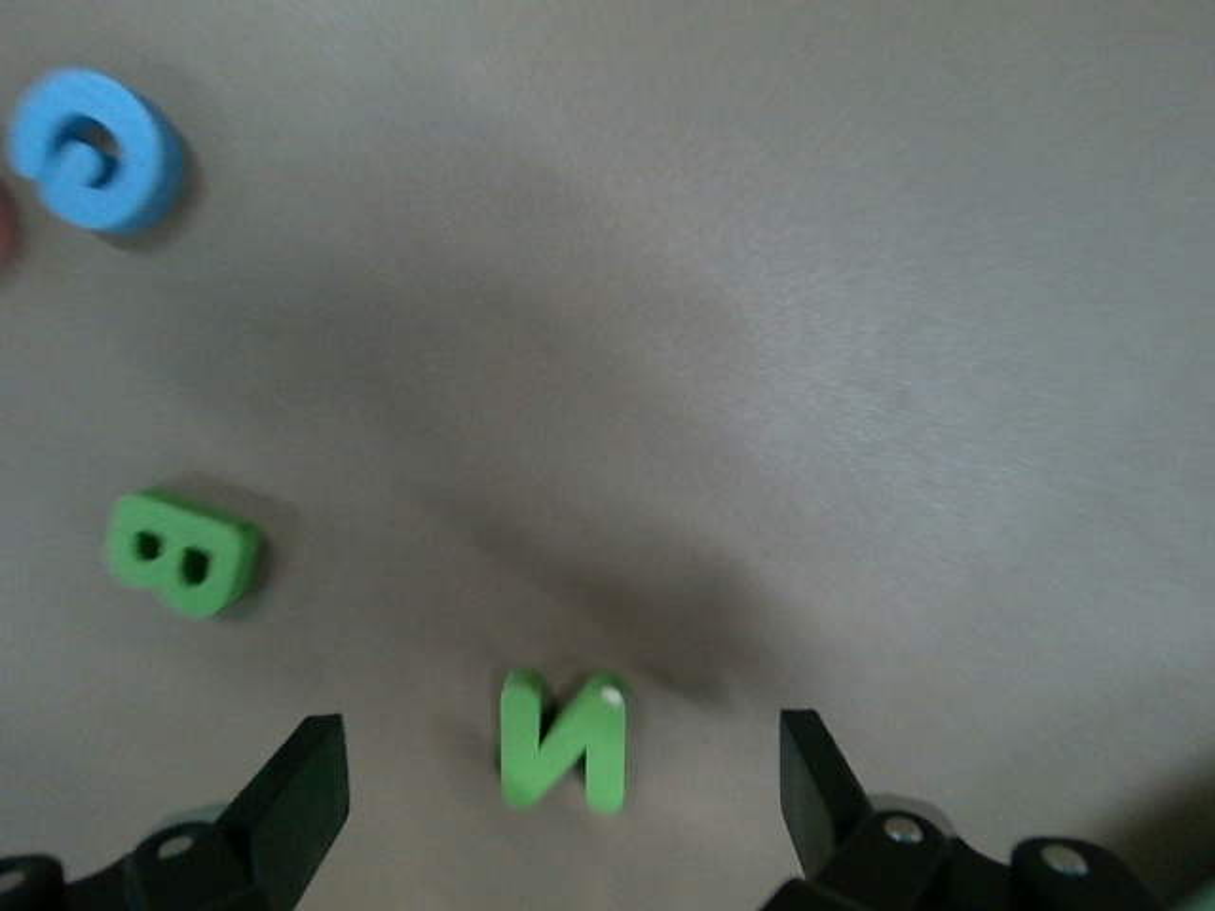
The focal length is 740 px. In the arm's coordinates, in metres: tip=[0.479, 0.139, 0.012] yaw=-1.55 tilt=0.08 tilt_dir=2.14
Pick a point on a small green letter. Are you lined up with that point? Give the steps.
Small green letter: at (589, 731)
Spot straight below the gripper: (566, 713)
Error right in the picture ≈ 0.006 m
Error up in the picture ≈ -0.004 m
Picture right, in the arm's axes = (cos(yaw), sin(yaw)) = (cos(-1.55), sin(-1.55)) = (0.021, -1.000)
Picture up, in the arm's axes = (-sin(yaw), cos(yaw)) = (1.000, 0.021)
Move = error right * picture right + error up * picture up = 0.006 * (0.021, -1.000) + (-0.004) * (1.000, 0.021) = (-0.004, -0.006) m
New position = tip + move = (0.479, 0.139) + (-0.004, -0.006) = (0.475, 0.133) m
Distance to move = sqrt((-0.004)^2 + (-0.006)^2) = 0.007 m
Lined up (within 0.02 m)? 0.007 < 0.02, so yes
